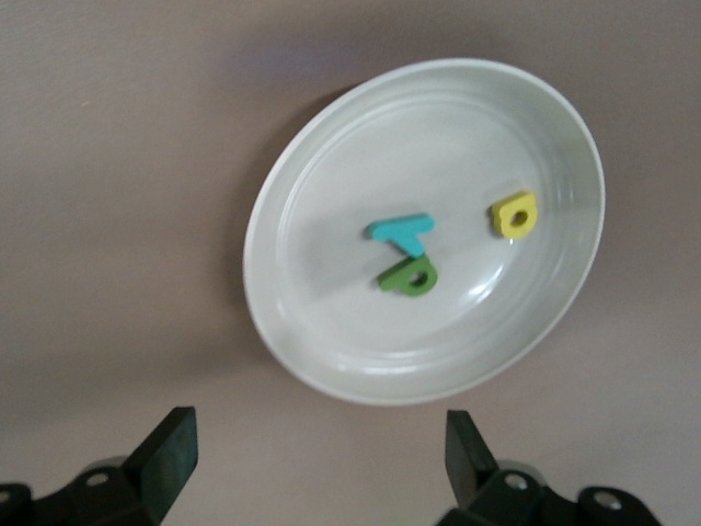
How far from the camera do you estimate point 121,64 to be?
0.175 metres

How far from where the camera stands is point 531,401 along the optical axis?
337mm

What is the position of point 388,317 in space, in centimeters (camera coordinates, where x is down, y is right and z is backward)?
(3.2, 2.1, -26.0)

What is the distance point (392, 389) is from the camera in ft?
0.889

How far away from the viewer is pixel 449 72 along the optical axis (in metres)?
0.186

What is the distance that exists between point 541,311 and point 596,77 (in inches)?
5.42

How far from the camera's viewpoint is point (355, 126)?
0.644ft

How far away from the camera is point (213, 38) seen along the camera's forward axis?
0.178 meters

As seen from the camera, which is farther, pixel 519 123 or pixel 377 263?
pixel 377 263

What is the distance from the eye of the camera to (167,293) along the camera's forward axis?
227 mm

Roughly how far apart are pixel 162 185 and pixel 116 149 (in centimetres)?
2.4

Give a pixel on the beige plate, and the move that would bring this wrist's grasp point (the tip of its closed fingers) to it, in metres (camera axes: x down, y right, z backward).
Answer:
(329, 363), offset (-0.001, -0.004, -0.089)

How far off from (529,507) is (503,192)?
0.176 metres

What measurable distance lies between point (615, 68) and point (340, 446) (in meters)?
0.295

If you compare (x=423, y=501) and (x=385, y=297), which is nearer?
(x=385, y=297)

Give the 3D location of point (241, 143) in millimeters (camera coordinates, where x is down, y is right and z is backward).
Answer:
(-57, -53, -200)

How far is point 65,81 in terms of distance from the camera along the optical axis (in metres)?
0.174
